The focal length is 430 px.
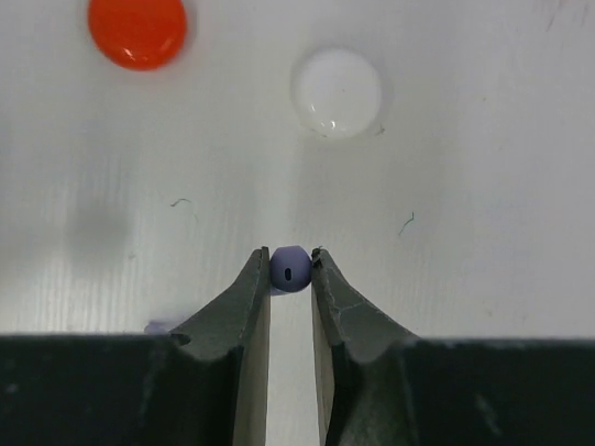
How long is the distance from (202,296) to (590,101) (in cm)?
27.5

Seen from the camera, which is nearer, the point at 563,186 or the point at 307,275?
the point at 307,275

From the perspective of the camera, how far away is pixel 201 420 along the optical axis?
0.049 m

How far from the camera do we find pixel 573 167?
278mm

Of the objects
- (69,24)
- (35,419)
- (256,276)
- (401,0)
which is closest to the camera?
(35,419)

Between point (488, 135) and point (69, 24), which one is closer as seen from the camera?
point (69, 24)

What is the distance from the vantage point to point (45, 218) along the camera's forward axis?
228 mm

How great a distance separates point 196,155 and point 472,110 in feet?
0.556

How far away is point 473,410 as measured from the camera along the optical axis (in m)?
0.031

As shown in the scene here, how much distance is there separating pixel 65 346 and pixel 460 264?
0.875 feet

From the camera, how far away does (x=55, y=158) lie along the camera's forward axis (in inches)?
8.87

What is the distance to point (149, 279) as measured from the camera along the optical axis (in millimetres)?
240

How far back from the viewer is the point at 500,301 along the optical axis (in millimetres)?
279

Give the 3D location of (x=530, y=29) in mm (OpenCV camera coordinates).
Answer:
(147, -122, 264)

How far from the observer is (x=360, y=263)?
26.0cm

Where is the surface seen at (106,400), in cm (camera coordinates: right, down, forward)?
(-1.4, 1.3, 3.2)

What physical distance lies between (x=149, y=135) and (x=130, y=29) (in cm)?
5.4

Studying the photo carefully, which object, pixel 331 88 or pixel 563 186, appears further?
pixel 563 186

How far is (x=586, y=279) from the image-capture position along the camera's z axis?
288mm

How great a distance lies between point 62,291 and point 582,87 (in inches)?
13.38

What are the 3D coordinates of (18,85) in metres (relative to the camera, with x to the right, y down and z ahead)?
(-0.145, -0.072, 0.219)

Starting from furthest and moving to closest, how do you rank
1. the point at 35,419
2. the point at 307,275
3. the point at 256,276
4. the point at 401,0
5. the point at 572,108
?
1. the point at 572,108
2. the point at 401,0
3. the point at 307,275
4. the point at 256,276
5. the point at 35,419

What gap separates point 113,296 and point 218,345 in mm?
189
